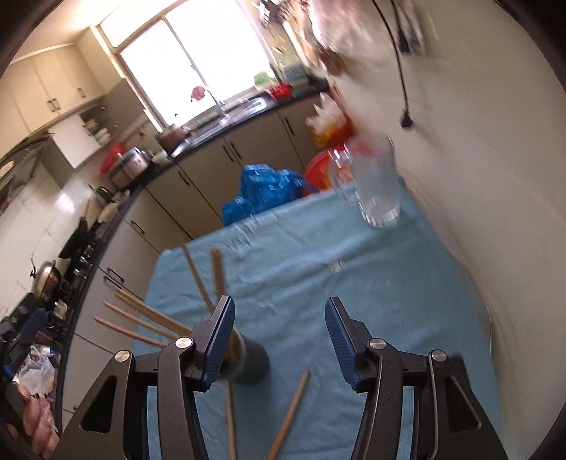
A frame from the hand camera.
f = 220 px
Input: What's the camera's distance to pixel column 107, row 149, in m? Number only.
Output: 1.494
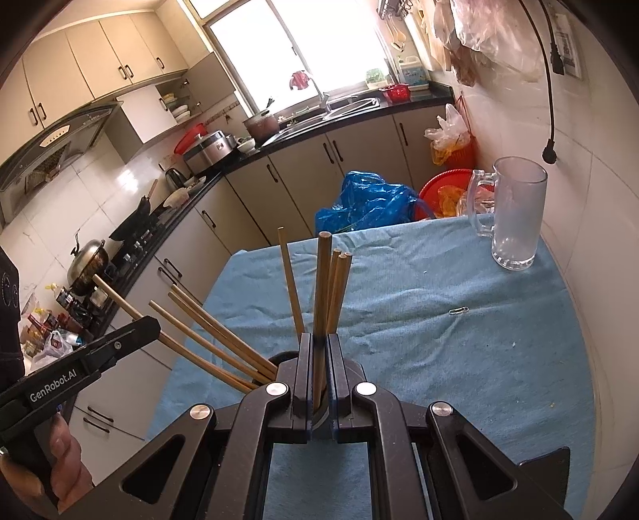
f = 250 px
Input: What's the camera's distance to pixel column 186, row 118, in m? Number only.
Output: 1.480
